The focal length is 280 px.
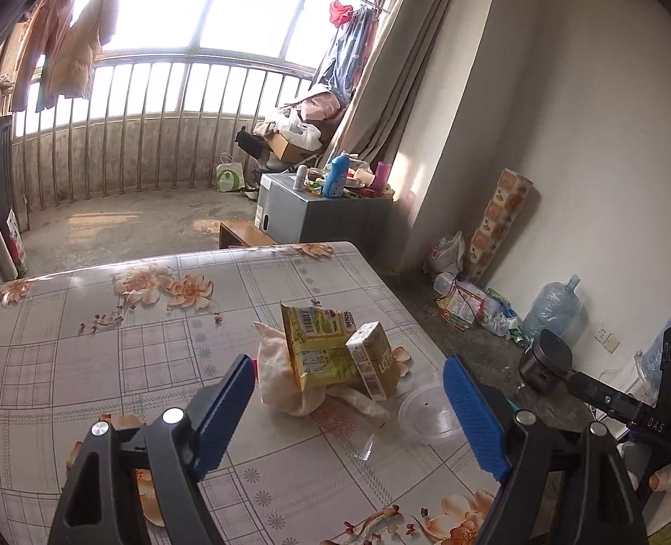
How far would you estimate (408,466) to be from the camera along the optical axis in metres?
0.242

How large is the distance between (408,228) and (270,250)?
1134 millimetres

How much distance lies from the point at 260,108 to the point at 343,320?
2244 millimetres

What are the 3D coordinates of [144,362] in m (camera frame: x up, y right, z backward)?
(-0.100, -0.224, -0.263)

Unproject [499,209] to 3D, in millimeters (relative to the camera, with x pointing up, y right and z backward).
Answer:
(373, 931, -1396)

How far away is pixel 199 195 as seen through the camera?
1928 mm

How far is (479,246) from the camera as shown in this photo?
1.574 metres

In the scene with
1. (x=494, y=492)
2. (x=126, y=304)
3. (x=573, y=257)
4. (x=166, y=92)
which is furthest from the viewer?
(x=166, y=92)

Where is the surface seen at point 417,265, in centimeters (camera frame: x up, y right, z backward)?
(4.5, 50.4, -169.6)

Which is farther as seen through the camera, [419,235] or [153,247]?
[419,235]

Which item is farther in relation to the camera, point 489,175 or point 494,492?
point 489,175

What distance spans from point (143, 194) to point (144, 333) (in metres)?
1.997

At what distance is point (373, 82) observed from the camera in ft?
3.954

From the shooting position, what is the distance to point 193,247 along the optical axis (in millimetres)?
1347

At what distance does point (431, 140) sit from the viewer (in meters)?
1.289

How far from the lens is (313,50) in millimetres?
1978

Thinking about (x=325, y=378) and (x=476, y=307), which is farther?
(x=476, y=307)

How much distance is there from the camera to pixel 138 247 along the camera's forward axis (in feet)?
3.998

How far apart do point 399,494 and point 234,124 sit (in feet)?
7.862

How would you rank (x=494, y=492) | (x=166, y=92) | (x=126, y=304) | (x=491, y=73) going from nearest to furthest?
(x=494, y=492)
(x=126, y=304)
(x=491, y=73)
(x=166, y=92)

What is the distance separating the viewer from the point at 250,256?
48.2 centimetres

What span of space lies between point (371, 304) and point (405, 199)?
1.162 m

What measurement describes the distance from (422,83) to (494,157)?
673 mm
